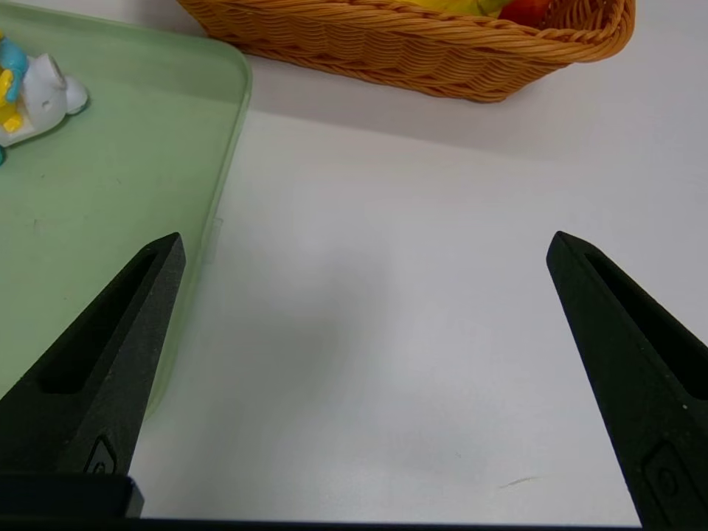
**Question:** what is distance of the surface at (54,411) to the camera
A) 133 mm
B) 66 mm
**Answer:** B)

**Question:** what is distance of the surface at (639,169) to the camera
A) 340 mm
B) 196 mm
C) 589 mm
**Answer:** A)

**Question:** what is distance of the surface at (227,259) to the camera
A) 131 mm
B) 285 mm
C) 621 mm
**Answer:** B)

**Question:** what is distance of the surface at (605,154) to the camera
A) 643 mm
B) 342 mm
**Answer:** B)

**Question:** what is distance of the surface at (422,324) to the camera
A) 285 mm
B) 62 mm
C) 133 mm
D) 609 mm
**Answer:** A)

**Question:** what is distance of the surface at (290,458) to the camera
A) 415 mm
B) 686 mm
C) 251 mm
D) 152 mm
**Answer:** C)

